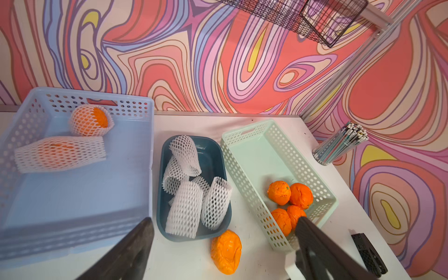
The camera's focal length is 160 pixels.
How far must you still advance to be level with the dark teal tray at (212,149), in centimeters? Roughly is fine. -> 35 centimeters
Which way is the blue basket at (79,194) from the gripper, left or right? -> left
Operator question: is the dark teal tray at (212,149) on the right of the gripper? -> no
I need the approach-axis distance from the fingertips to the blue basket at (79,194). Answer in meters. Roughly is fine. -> 0.19 meters
